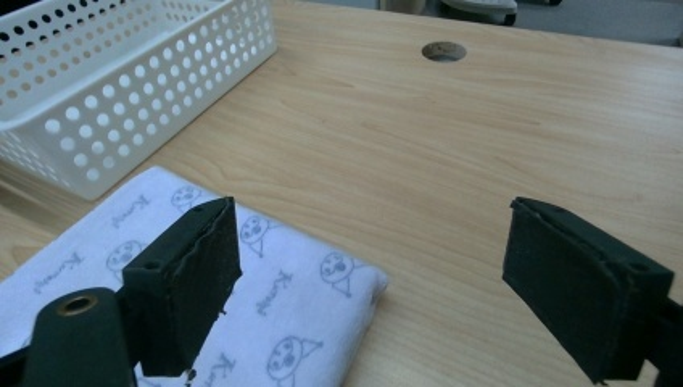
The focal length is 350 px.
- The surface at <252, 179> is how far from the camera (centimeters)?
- Roughly 27.9 cm from the viewpoint.
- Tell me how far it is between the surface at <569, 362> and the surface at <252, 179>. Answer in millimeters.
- Just about 233 mm.
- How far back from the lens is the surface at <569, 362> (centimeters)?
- Depth: 17.4 cm.
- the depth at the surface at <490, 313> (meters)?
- It's about 0.194 m away.
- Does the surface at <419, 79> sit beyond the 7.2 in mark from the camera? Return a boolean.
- true
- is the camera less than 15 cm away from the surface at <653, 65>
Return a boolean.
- false
